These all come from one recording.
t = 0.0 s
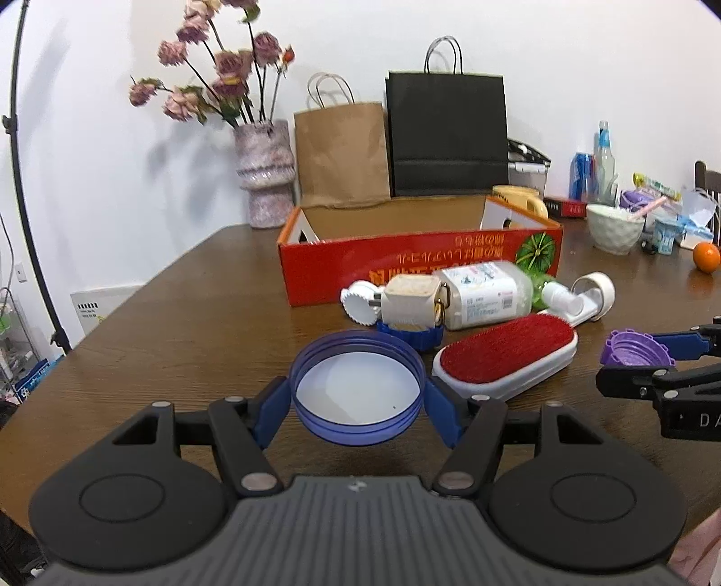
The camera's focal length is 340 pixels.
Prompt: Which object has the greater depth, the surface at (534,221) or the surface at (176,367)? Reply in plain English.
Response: It would be the surface at (534,221).

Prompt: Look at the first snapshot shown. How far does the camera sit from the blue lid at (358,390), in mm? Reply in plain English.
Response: 154 mm.

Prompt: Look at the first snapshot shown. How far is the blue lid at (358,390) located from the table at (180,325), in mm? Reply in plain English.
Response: I'd say 268 mm.

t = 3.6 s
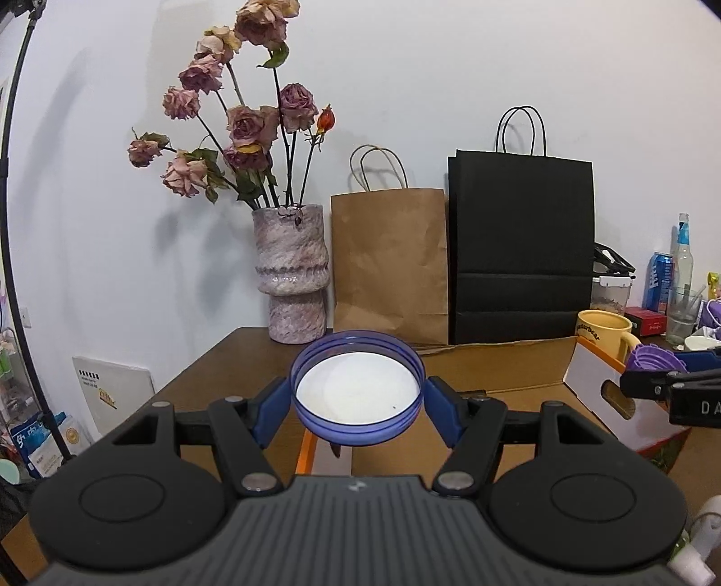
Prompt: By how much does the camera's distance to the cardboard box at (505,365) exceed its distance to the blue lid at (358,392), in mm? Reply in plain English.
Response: by 238 mm

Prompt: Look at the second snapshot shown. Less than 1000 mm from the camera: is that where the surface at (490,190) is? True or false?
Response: true

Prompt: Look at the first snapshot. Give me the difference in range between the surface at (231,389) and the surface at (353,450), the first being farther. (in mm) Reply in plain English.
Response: 56 mm behind.

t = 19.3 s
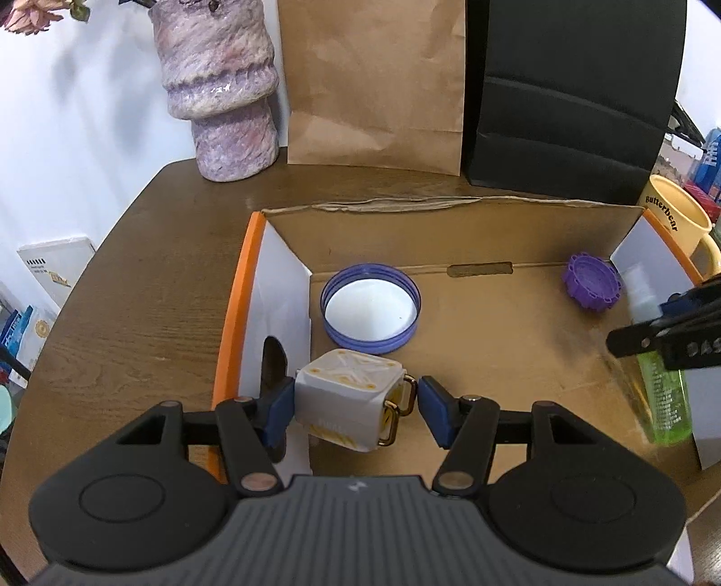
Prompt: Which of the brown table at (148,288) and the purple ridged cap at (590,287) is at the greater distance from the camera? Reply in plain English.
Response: The brown table is further away.

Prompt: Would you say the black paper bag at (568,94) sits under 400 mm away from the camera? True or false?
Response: true

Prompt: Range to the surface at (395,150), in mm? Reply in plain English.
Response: Roughly 344 mm from the viewpoint.

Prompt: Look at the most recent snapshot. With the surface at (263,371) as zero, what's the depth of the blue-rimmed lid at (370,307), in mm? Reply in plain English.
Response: 75 mm more distance.

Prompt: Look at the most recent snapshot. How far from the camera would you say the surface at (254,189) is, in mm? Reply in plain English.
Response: 350 mm or so.

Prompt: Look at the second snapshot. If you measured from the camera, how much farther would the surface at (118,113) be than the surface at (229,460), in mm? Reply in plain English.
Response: Approximately 551 mm.

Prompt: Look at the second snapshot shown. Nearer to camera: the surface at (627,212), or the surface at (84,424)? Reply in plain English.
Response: The surface at (627,212), by the look of it.

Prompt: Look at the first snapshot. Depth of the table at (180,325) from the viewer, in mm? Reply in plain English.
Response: 335 mm or so.

